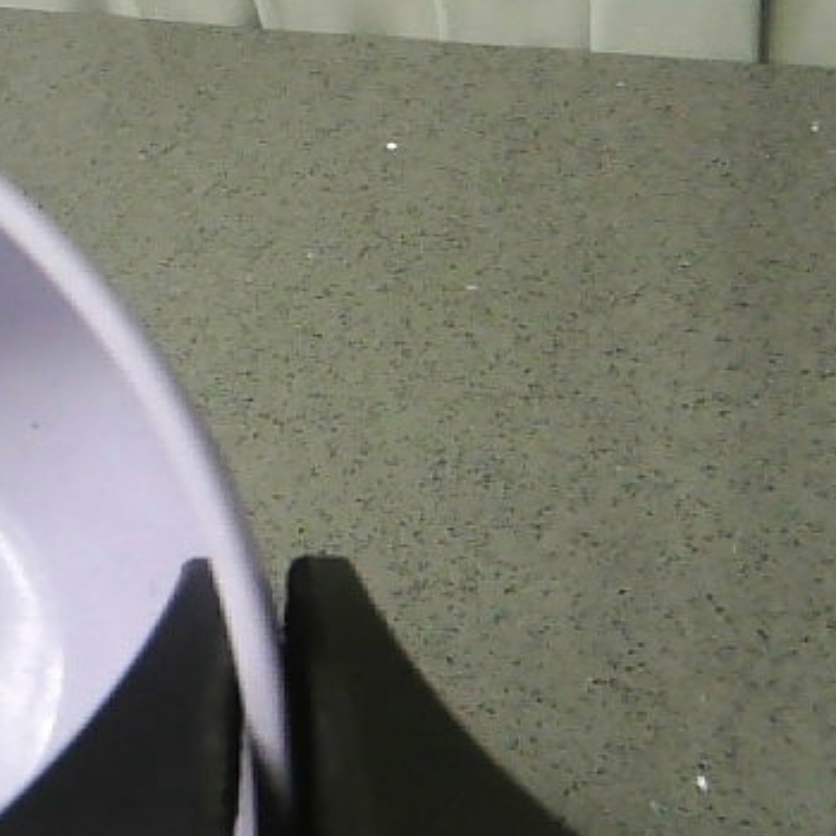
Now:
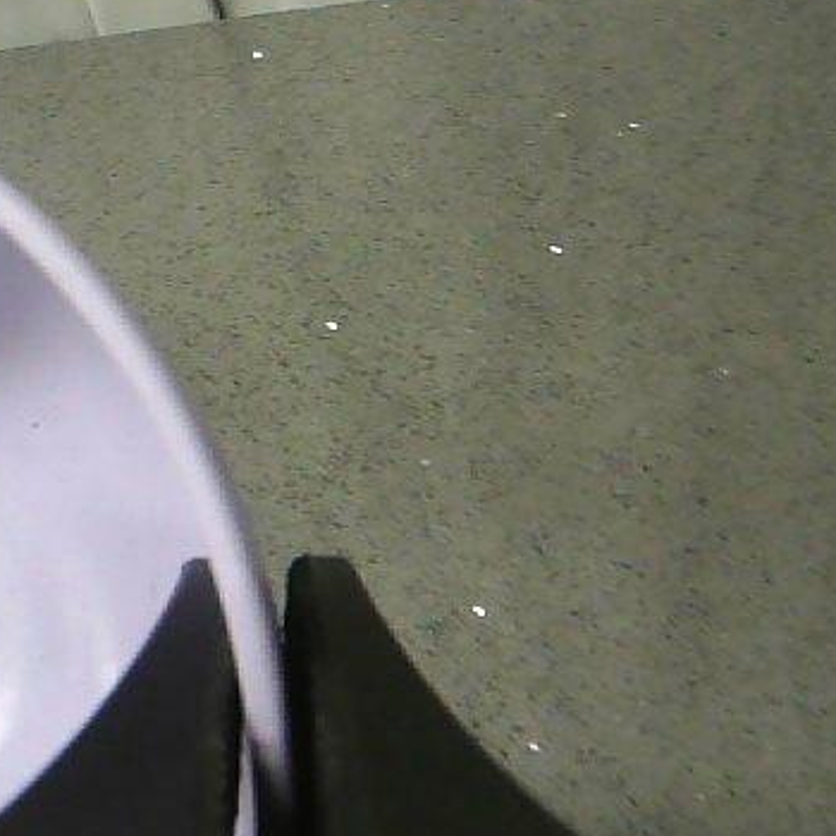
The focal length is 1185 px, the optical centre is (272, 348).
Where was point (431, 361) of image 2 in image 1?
out of view
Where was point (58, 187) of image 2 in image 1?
[529, 257]
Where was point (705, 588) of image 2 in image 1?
out of view
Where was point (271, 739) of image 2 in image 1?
moved
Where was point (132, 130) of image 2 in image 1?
[633, 198]
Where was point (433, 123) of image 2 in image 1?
out of view
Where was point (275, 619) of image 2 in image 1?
on the gripper
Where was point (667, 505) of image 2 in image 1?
out of view
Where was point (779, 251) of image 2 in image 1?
out of view
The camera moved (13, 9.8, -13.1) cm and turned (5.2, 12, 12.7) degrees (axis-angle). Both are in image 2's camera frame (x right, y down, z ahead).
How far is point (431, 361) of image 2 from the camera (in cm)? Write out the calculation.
Match in image 1: out of view, so can't triangulate
Depth: about 56.9 cm
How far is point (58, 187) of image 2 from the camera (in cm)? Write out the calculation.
Match in image 1: (529, 257)
Lens distortion: small
Without the rotation = (529, 257) rotated by (-5.2, -12, -12.7) degrees = (264, 339)
Shift in x = 264 - 58 = 206 px
Pixels from centre = 264 - 272 = -8 px
Depth = (focal length * move right - pixels from centre * move ahead) / shift = (1185 * 13 - (-8) * (-13.1)) / 206 = (15405 - 104.8) / 206 = 15300.2 / 206 = 74.3 cm
